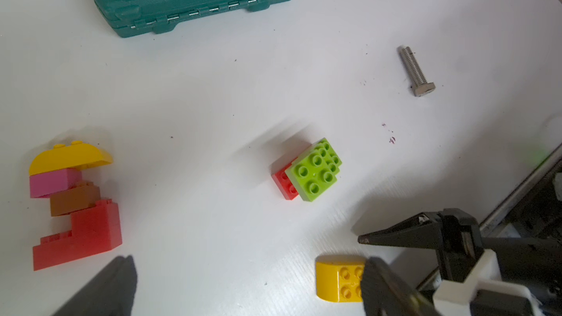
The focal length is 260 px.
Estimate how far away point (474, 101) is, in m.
0.36
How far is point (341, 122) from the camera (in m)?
0.33
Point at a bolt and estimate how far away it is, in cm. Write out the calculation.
Pixel: (413, 70)
Edges: (402, 45), (426, 93)
Apparent size = √((426 − 402)² + (93 − 45)²) = 54 px
True size ≈ 6.8 cm
Depth = focal length × true size ÷ apparent size = 260 × 6.8 ÷ 54 = 32.7 cm
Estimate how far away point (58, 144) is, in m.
0.28
